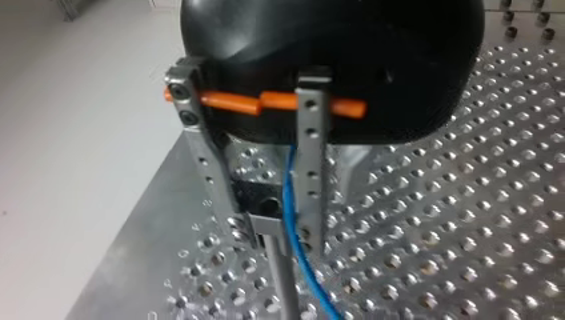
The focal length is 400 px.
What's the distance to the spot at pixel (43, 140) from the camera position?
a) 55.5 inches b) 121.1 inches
a
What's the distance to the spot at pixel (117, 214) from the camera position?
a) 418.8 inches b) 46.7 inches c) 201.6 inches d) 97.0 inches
b
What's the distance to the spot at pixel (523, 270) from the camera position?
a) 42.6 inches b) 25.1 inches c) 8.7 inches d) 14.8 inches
c
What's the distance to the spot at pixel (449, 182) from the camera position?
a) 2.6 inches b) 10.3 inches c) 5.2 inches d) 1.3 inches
b
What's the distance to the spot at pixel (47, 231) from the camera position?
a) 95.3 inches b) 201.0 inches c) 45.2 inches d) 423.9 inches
c
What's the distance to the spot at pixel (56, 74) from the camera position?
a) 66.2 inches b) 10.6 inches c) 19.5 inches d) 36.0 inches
a
